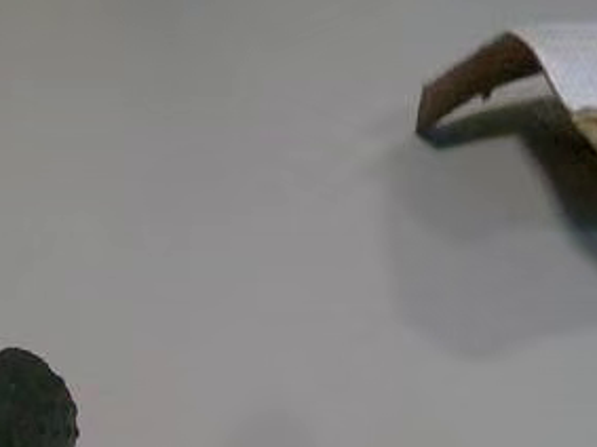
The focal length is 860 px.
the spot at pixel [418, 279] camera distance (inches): 9.1
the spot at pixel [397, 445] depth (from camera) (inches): 7.0
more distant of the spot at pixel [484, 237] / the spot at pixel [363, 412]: spot at pixel [484, 237]
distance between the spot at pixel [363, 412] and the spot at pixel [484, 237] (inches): 3.1
